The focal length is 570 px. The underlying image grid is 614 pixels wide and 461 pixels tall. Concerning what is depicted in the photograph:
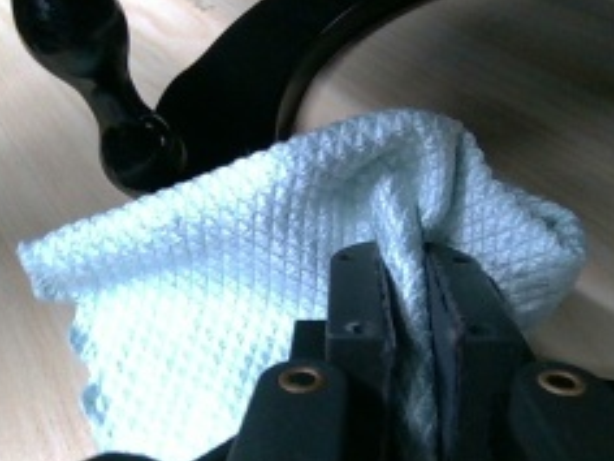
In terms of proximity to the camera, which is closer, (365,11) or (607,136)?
(607,136)

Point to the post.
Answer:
(84, 40)

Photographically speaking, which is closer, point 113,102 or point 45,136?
point 113,102

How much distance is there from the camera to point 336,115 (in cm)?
19.6

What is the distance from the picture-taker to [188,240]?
3.98 inches

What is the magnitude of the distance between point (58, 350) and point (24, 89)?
13.7 cm

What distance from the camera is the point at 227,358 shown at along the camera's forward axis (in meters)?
0.100

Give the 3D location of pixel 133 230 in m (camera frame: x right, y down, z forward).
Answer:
(-0.031, 0.000, 0.104)

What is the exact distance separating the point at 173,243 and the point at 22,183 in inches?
4.86

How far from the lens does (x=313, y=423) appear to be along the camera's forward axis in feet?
0.198

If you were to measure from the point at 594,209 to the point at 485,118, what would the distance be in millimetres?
49

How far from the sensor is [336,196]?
0.100 m

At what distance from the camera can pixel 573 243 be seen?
10.1 centimetres

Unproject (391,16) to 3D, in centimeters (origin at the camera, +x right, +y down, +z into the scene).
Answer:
(3.5, -8.8, 23.3)

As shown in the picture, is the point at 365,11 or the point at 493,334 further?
the point at 365,11

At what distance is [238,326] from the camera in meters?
0.103

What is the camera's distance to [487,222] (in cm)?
10.1

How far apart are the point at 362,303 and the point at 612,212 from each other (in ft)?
0.331

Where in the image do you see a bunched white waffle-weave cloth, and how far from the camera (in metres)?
[222,274], 0.104 metres
